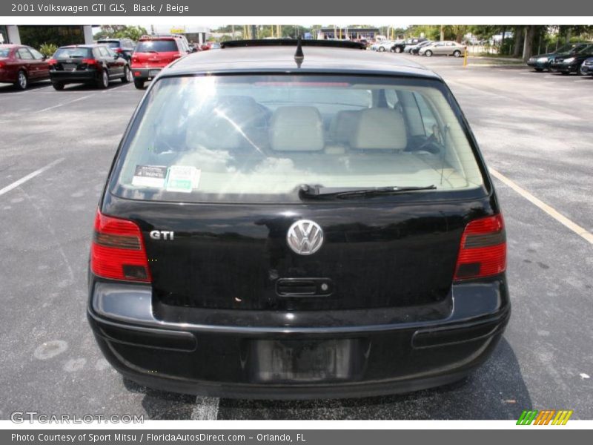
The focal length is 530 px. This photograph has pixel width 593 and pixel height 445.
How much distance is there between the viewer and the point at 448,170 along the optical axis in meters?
2.41

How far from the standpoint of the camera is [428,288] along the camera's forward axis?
2.26 meters

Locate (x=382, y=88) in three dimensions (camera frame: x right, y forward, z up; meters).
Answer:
(0.41, 2.48, 0.63)

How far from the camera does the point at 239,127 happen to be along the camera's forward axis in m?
2.50

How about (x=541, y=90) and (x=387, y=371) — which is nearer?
(x=387, y=371)

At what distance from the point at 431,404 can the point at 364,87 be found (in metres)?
1.66

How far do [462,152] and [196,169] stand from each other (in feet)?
4.05

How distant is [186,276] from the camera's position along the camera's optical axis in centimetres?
221

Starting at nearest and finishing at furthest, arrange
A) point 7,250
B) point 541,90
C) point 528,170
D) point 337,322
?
1. point 337,322
2. point 7,250
3. point 528,170
4. point 541,90

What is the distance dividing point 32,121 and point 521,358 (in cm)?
1196

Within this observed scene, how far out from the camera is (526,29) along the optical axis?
1533 inches

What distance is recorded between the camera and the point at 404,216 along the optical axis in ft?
7.08

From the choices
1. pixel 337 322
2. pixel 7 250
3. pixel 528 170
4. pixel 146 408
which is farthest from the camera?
pixel 528 170

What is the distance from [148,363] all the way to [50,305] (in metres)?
1.84

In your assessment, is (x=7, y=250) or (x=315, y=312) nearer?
(x=315, y=312)

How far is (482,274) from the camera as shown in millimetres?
2338

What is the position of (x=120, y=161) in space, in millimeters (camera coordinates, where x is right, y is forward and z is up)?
(-794, 2371, 276)

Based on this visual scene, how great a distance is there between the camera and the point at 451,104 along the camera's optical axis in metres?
2.55

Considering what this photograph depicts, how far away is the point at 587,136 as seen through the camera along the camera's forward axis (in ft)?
34.9

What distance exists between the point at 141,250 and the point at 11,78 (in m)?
18.6

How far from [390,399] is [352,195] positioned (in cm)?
124

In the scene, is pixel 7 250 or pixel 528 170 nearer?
pixel 7 250

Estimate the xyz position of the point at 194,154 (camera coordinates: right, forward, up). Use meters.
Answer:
(-0.47, 2.40, 0.31)
